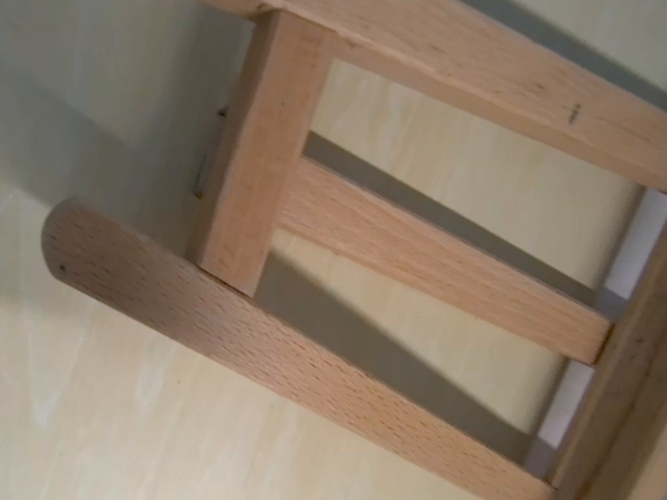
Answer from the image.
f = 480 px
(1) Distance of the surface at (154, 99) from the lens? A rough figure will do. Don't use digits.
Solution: fifteen centimetres
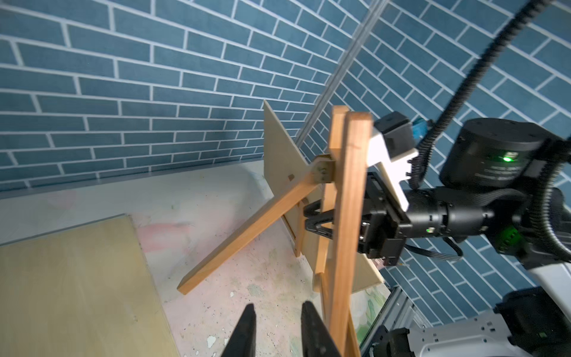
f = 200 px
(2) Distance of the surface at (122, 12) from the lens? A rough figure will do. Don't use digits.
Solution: thirty-four centimetres
